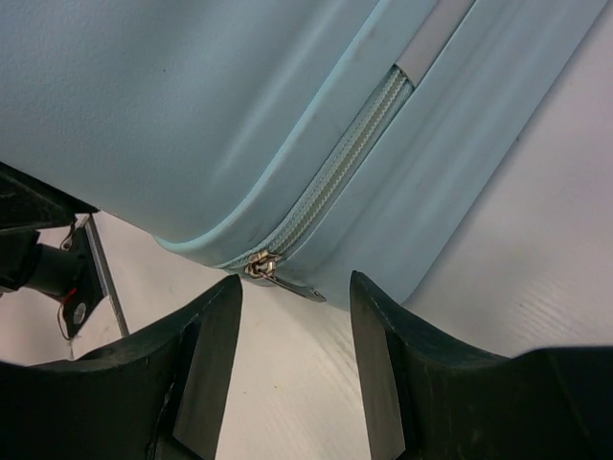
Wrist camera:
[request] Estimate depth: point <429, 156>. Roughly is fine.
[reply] 17cm.
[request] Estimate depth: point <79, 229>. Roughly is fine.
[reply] 58cm.
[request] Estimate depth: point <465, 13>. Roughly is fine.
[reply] 14cm.
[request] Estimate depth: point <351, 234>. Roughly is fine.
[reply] 16cm.
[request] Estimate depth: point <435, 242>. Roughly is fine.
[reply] 21cm.
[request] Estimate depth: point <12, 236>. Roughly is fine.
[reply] 44cm.
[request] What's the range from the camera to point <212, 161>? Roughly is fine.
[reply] 11cm.
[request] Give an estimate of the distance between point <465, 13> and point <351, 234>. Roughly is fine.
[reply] 9cm.
